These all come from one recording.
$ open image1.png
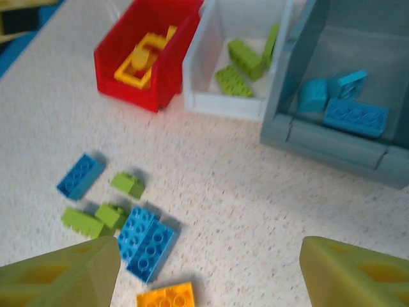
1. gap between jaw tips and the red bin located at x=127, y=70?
38.3 centimetres
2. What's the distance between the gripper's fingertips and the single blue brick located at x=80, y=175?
31.9 centimetres
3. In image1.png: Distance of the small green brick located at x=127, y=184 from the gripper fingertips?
24.9 centimetres
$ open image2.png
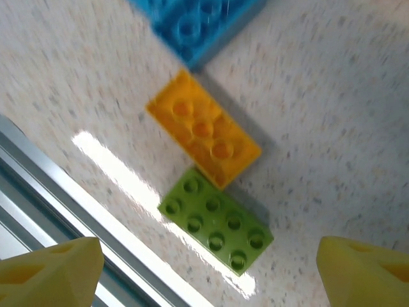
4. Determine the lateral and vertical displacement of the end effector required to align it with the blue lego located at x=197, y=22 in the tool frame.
0.6 centimetres left, 7.7 centimetres up
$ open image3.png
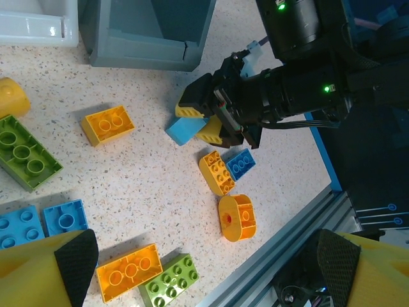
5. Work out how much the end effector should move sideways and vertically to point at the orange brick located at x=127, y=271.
8.0 centimetres left, 14.5 centimetres down
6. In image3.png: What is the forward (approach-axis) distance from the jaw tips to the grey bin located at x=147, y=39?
25.9 centimetres
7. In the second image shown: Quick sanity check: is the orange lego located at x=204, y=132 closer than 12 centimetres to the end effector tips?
yes
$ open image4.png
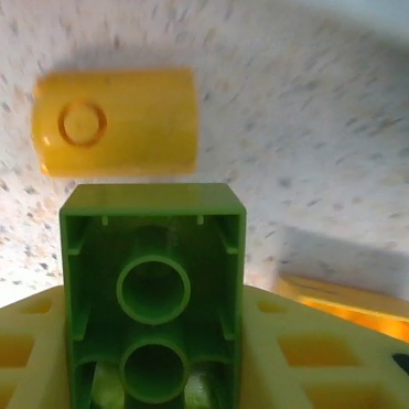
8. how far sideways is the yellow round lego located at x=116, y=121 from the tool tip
1.0 centimetres left
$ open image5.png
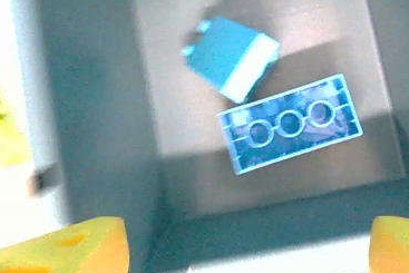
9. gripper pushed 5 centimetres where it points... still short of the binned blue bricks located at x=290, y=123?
yes
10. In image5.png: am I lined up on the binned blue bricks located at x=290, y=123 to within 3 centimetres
no
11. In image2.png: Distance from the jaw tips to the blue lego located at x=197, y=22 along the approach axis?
8.7 centimetres
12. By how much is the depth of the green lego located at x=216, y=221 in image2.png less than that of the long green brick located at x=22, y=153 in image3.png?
7.8 centimetres
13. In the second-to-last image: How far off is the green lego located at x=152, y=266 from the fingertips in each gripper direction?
0.1 centimetres left, 1.8 centimetres up, 0.7 centimetres back
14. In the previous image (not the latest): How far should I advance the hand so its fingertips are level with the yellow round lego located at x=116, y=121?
4.2 centimetres
